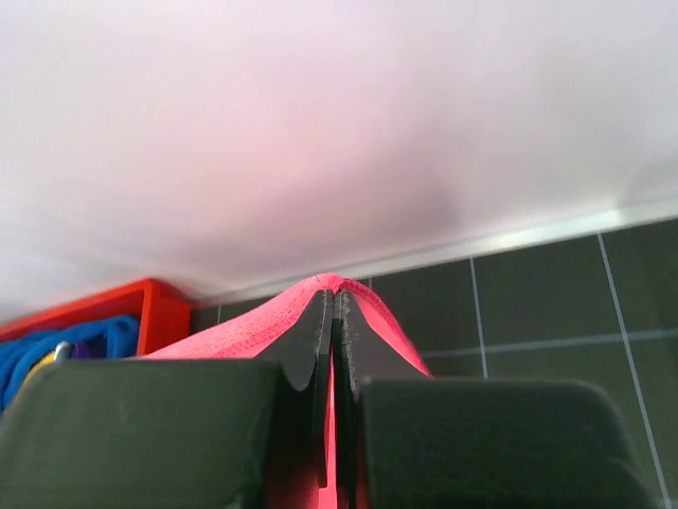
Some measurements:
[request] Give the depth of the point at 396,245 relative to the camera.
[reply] 16.0in
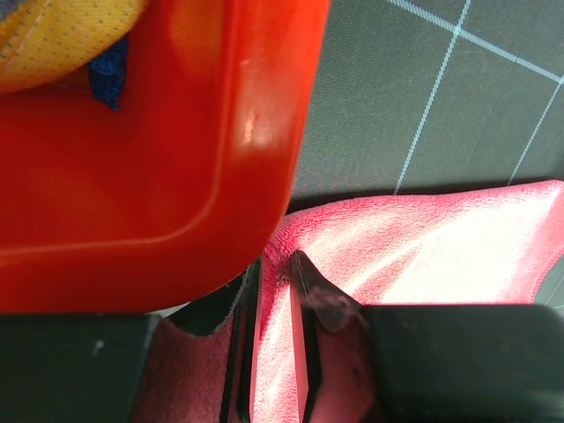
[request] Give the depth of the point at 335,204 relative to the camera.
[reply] 6.6in
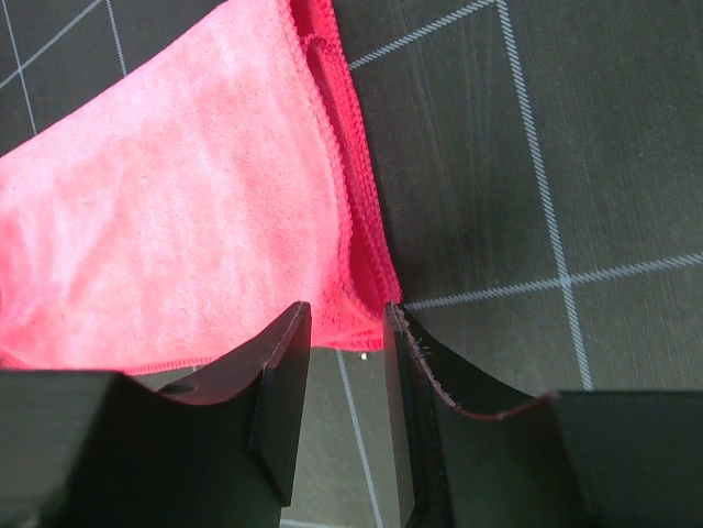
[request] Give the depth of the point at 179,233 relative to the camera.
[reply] 8.7in
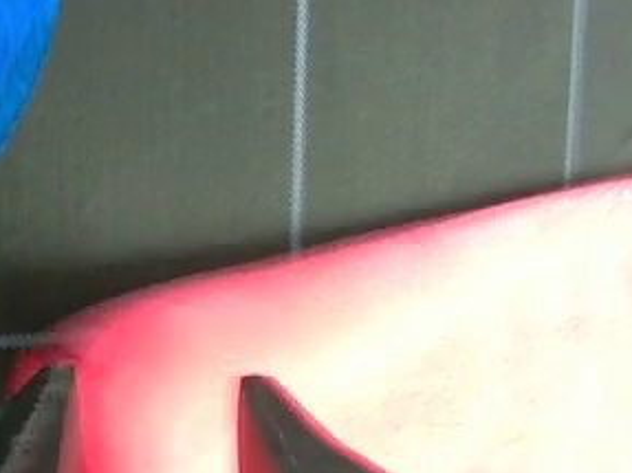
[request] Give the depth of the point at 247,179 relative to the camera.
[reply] 9.0in
